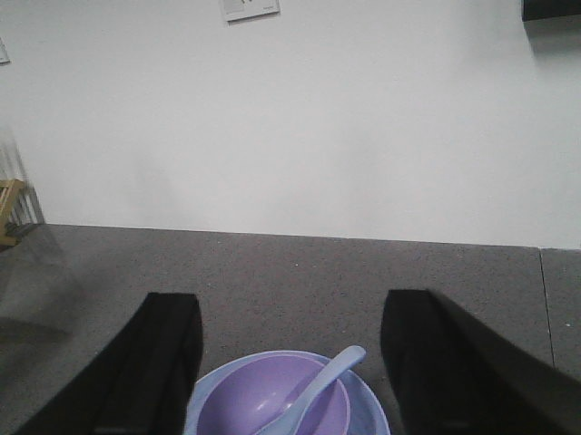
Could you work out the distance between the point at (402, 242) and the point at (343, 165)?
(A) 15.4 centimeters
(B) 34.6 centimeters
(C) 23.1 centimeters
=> A
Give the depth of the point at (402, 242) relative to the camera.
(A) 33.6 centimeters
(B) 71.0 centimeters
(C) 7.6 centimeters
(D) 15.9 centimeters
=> B
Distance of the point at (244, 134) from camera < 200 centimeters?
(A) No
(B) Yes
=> B
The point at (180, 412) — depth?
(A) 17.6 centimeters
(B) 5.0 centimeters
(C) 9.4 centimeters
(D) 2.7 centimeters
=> C
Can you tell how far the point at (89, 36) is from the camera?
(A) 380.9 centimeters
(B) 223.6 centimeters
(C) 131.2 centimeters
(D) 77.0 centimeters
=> D
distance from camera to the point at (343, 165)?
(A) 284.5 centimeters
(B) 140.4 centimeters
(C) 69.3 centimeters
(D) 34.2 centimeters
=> C
